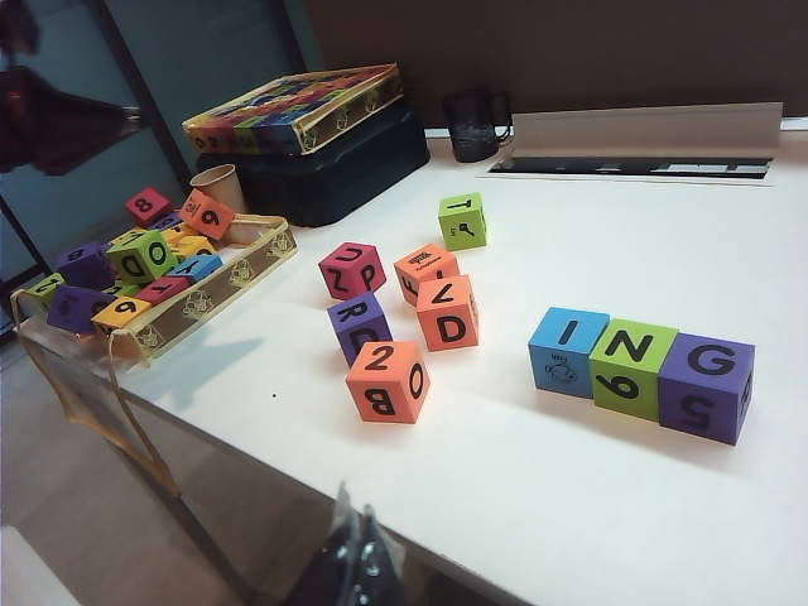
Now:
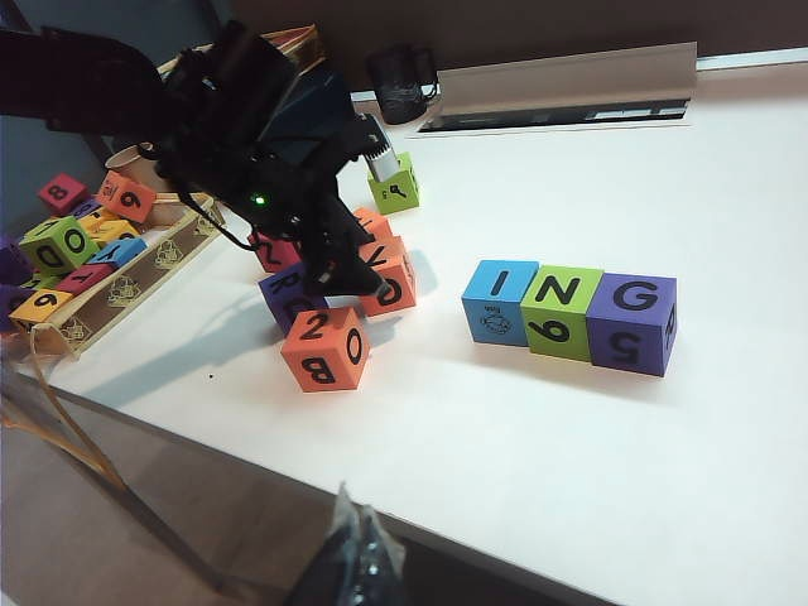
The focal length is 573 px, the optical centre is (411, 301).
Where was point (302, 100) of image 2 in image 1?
[379, 134]
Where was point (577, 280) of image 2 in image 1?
[650, 338]
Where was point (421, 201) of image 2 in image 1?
[488, 241]
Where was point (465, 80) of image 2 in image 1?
[538, 124]
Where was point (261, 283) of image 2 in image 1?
[330, 310]
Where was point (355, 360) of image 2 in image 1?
[416, 394]
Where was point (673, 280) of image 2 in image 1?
[752, 348]
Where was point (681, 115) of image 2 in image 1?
[762, 175]
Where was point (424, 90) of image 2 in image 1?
[498, 131]
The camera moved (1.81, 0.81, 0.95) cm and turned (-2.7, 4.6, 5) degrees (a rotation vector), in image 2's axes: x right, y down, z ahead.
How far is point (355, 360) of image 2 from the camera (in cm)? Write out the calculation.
Same point in image 1: (416, 394)
Lens distortion: small
With the camera's turn undone = (416, 394) rotated by (2.7, -4.6, -5) degrees = (377, 368)
Disparity in x = 377 - 355 = 22 px
Pixels from centre = 377 - 411 = -34 px
Depth = (focal length * move right - pixels from centre * move ahead) / disparity = (573 * 1.81 - (-34) * 0.95) / 22 = (1037.13 - (-32.3)) / 22 = 1069.43 / 22 = 48.6 cm
